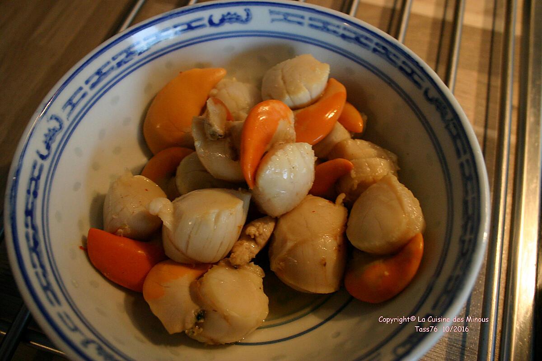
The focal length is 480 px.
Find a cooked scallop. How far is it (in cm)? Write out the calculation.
Position in the image: (202, 224)
Edges: (162, 237), (247, 208)
Size in the image = √((247 - 162)² + (237 - 208)²) = 90 px
Real size ≈ 3.2 cm
Distance from the camera = focal length × real size / size in the image = 480 × 3.2 / 90 = 17.1 cm
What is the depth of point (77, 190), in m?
0.18
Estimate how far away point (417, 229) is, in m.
0.17
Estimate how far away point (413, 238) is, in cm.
16.9
